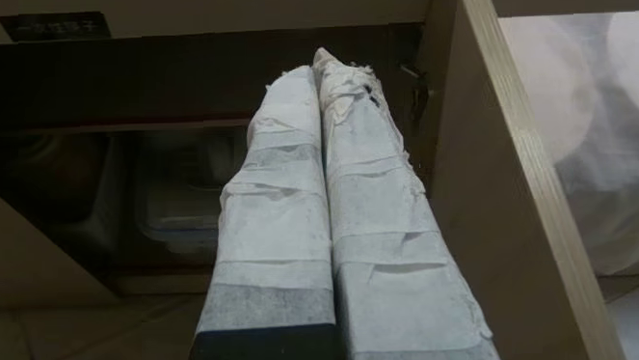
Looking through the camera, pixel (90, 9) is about 14 inches away.
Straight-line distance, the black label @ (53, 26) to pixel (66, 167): 20 inches.
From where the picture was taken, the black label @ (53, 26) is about 14 inches away.
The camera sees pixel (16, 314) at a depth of 42 inches.
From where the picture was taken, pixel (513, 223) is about 12 inches away.
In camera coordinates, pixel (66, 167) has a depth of 32 inches.
